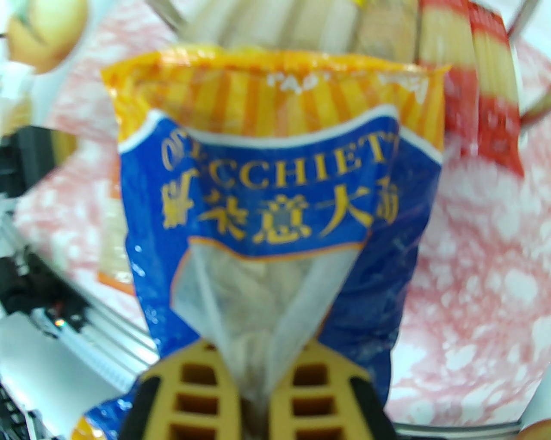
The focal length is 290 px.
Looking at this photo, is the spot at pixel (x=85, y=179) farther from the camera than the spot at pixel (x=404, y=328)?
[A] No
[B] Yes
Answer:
[B] Yes
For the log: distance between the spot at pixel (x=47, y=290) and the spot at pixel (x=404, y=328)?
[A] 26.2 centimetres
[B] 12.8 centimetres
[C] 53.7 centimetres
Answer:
[C] 53.7 centimetres
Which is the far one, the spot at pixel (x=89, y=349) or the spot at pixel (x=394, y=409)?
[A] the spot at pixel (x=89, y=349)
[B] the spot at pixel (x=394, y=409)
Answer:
[A] the spot at pixel (x=89, y=349)
